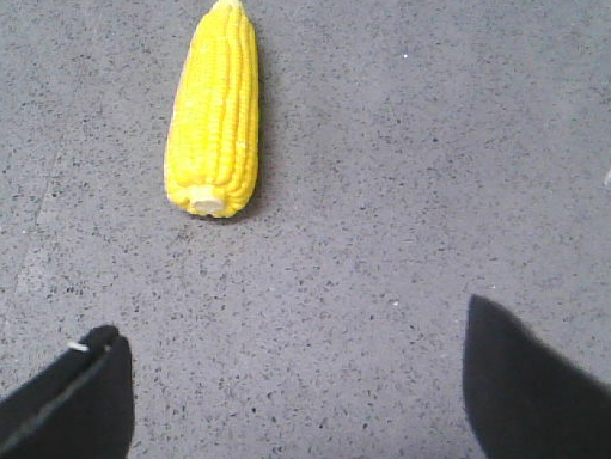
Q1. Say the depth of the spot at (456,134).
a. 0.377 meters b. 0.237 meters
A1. a

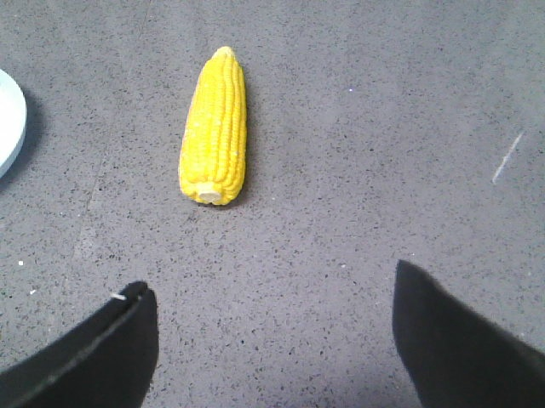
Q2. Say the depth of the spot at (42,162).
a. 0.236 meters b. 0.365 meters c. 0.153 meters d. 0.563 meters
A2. b

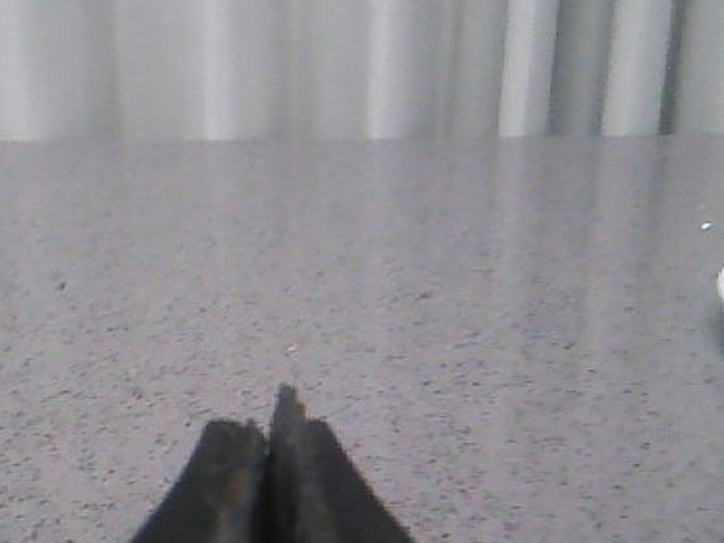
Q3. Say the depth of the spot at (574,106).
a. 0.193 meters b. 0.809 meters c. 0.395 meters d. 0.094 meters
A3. b

